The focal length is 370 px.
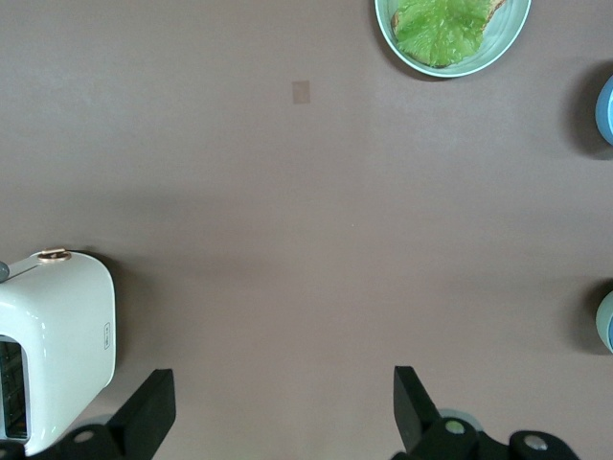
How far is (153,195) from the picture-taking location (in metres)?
0.540

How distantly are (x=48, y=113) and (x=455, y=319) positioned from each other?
67.4 centimetres

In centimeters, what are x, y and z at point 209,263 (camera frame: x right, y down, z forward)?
(-15.2, 4.4, 56.4)

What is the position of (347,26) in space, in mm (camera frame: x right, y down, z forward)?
(50, -276, 490)

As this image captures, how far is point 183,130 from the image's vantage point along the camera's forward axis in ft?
1.702

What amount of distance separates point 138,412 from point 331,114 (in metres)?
0.464

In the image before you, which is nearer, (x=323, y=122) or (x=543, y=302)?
(x=323, y=122)

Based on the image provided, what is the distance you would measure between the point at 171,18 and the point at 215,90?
10.5 cm

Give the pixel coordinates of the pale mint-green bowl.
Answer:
[604,331]

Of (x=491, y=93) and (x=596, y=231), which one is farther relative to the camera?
(x=596, y=231)

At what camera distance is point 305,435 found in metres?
0.638

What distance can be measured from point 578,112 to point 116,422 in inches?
25.04

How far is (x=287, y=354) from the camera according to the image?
23.67 inches

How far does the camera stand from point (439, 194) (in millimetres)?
542

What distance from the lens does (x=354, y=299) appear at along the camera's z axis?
58.0cm

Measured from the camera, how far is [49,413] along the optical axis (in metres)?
0.443

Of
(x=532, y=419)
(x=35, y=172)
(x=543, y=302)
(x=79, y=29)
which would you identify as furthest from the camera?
(x=532, y=419)

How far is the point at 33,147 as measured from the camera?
52.5cm
